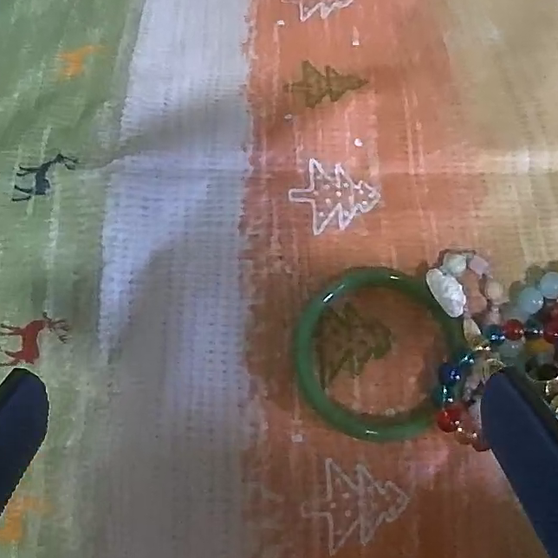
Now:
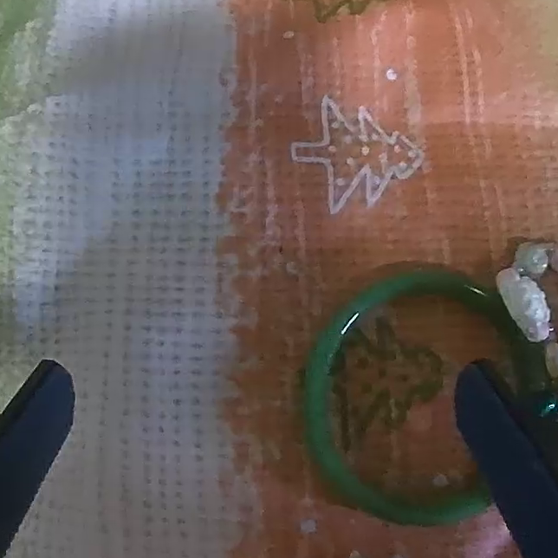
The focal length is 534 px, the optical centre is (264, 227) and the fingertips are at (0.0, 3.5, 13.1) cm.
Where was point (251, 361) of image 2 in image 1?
[261, 328]
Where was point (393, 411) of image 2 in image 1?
[355, 363]
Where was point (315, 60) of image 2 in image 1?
[305, 134]
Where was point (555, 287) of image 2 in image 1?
[475, 283]
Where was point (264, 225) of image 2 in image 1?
[270, 242]
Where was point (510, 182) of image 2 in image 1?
[441, 212]
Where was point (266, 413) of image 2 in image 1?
[270, 362]
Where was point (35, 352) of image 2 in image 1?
[113, 323]
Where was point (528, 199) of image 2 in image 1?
[455, 223]
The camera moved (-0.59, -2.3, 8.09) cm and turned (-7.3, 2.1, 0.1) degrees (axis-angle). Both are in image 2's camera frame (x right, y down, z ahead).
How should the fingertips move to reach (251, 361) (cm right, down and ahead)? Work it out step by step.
In image 1: (261, 328)
Lens distortion: small
Without the rotation = (261, 328) rotated by (7.3, -2.1, -0.1) degrees = (242, 259)
Shift in y = 259 - 361 = -102 px
Pixels from centre = 259 - 227 = 32 px
Depth = (focal length · move down - pixels from centre · move ahead) / shift = (534 · (-2.3) - 32 · 8.09) / (-102) = (-1228.2 - 258.88) / (-102) = -1487.08 / (-102) = 14.6 cm
Right of the camera = (x - centre x) · depth / focal length = (251 - 264) · 14.6 / 534 = -0.4 cm
Down from the camera = (y - centre y) · depth / focal length = (361 - 227) · 14.6 / 534 = 3.7 cm
Offset = (right, down, depth) - fingertips = (-0.4, 3.7, 14.6) - (0.0, 3.5, 13.1) = (-0.4, 0.2, 1.5) cm
Between the fingers? maybe
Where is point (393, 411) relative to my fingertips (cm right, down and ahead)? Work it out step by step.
In image 1: (355, 363)
Lens distortion: significant, but it mostly cancels in the depth
Without the rotation = (355, 363) rotated by (7.3, -2.1, -0.1) degrees = (333, 292)
Shift in y = 292 - 411 = -119 px
Pixels from centre = 292 - 227 = 65 px
Depth = (focal length · move down - pixels from centre · move ahead) / shift = (534 · (-2.3) - 65 · 8.09) / (-119) = (-1228.2 - 525.85) / (-119) = -1754.05 / (-119) = 14.7 cm
Right of the camera ≈ 3.8 cm
Down from the camera ≈ 5.4 cm
Offset = (right, down, depth) - fingertips = (3.8, 5.4, 14.7) - (0.0, 3.5, 13.1) = (3.8, 1.9, 1.6) cm
Between the fingers? no
